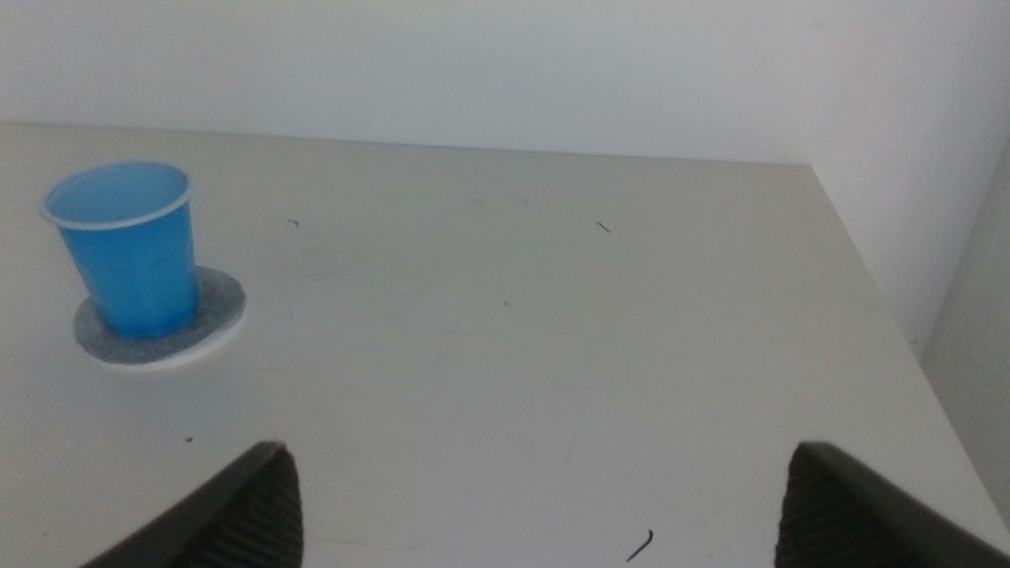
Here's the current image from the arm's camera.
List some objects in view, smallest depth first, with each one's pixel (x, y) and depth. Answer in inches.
blue plastic cup: [125, 227], 14.8 in
gray round coaster: [222, 299], 17.7 in

